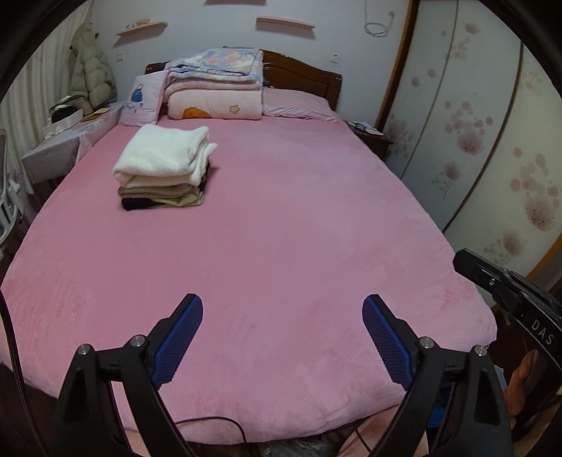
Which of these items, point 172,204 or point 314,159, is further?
point 314,159

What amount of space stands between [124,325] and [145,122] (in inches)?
47.45

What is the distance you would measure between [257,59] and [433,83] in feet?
4.426

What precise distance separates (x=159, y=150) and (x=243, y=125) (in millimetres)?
721

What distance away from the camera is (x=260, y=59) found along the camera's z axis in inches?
40.68

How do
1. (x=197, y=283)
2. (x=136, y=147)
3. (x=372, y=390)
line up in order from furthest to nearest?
(x=136, y=147)
(x=197, y=283)
(x=372, y=390)

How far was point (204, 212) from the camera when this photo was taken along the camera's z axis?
55.1cm

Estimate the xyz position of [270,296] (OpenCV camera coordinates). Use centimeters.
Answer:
(-1.9, 11.4, 41.0)

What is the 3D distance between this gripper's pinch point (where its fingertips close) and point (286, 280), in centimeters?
31.8

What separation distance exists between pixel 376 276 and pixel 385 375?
0.248m

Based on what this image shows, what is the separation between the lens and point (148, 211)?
52.3 centimetres

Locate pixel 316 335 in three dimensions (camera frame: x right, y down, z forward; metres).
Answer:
(0.065, 0.178, 0.361)

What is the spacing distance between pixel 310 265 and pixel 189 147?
0.446 metres

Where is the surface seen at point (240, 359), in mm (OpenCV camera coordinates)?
(-66, 200, 311)

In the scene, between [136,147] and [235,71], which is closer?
[136,147]

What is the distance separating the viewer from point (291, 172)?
777 mm

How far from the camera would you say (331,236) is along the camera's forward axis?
0.563 m

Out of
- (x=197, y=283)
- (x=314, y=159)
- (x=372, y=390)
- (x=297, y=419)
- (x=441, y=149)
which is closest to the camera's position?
(x=297, y=419)

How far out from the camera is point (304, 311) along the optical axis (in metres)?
0.396

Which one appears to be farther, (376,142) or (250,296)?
(376,142)

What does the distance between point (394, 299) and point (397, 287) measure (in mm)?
42

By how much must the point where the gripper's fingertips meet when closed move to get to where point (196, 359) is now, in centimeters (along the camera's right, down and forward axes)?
(-13.8, 16.4, 16.5)

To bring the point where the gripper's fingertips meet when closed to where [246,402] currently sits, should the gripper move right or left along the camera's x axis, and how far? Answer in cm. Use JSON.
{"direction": "left", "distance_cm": 5.2}

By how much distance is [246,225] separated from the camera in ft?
1.783

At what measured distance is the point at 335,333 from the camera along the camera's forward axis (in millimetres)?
366

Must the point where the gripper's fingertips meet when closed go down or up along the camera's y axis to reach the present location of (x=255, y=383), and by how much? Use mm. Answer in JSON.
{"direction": "down", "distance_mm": 197}

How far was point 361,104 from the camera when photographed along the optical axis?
1682mm
